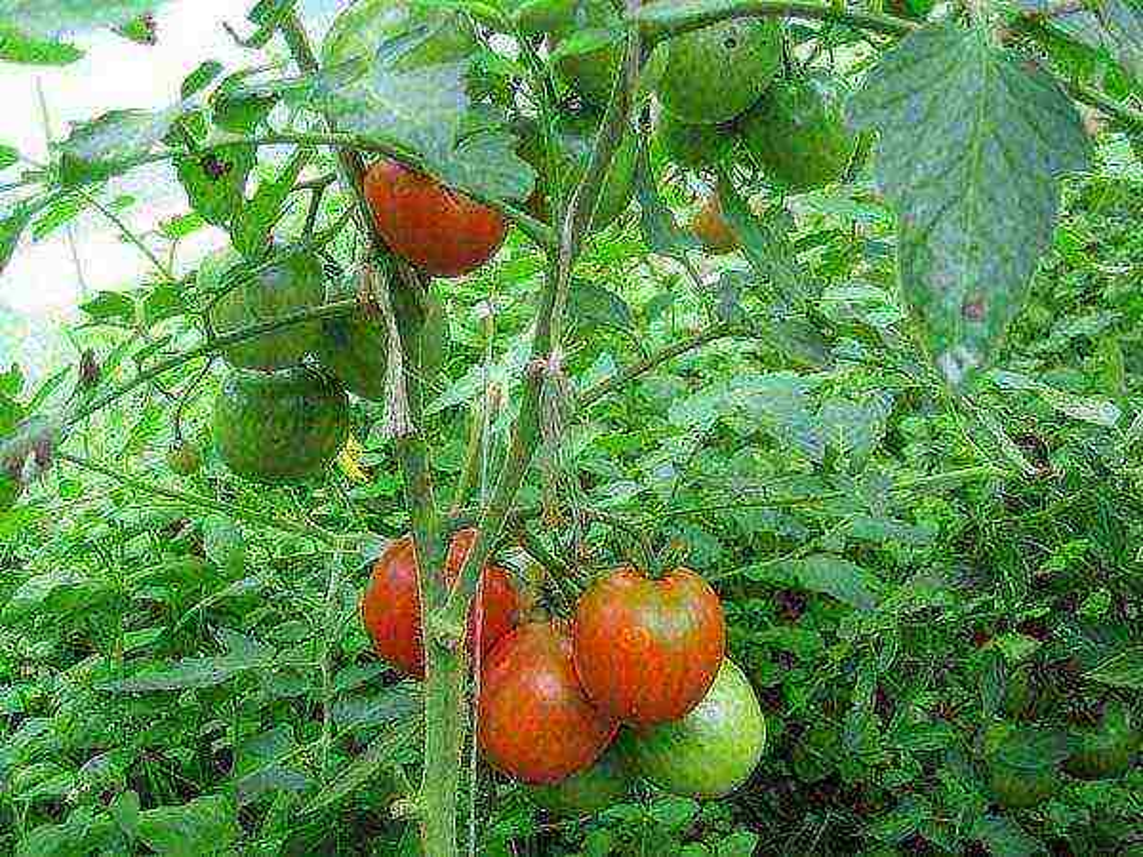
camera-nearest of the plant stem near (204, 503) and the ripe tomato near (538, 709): The ripe tomato
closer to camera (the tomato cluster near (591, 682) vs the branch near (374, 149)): The branch
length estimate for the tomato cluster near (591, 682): 7 inches
